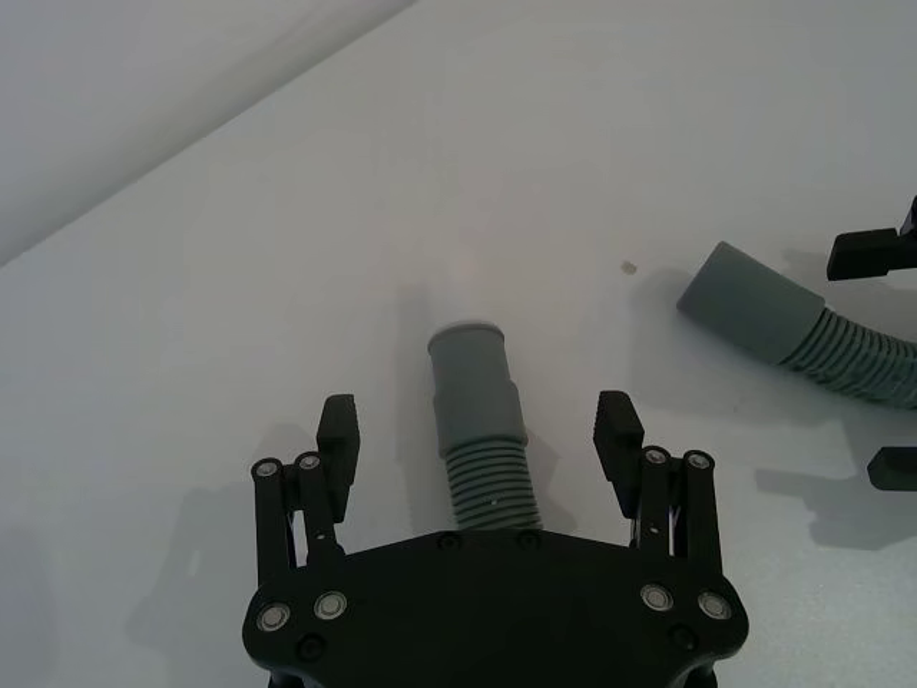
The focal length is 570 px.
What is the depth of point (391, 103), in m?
0.244
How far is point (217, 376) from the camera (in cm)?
17.6
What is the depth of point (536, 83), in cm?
26.6
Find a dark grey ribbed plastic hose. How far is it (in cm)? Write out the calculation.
Location: (737, 297)
Endpoints: (790, 368), (823, 305)
Size in pixels = √((823 - 790)² + (368 - 305)²) = 71 px
Physical size ≈ 2.4 cm
Distance = focal length × physical size / size in pixels = 570 × 2.4 / 71 = 19.3 cm
